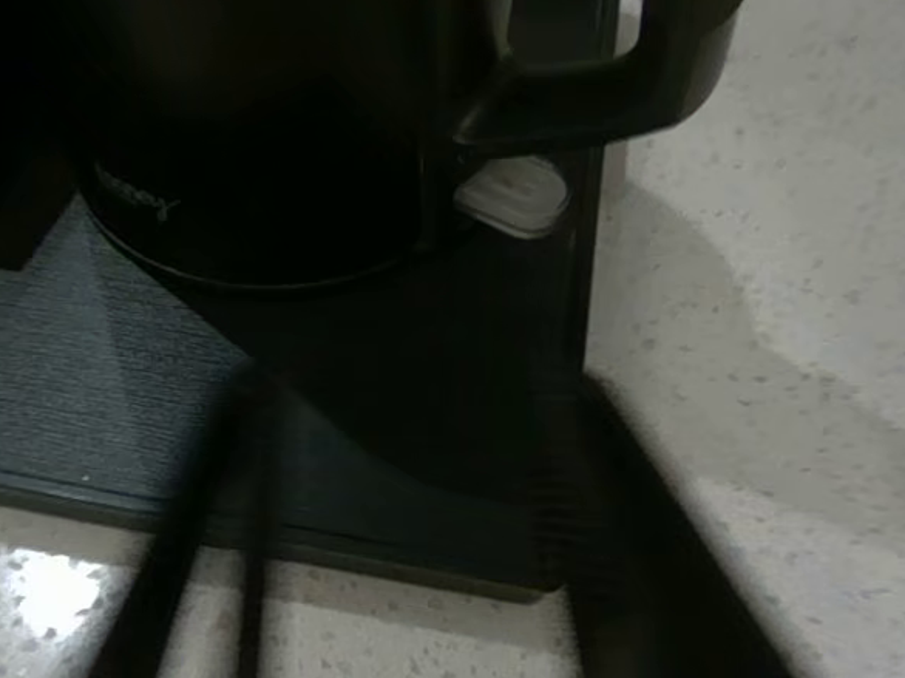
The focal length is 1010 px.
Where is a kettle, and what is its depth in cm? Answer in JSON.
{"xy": [298, 88], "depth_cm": 22.5}
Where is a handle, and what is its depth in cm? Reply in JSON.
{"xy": [586, 104], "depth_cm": 22.9}
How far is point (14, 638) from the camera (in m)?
0.23
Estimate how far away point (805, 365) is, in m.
0.27
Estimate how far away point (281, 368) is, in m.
0.27
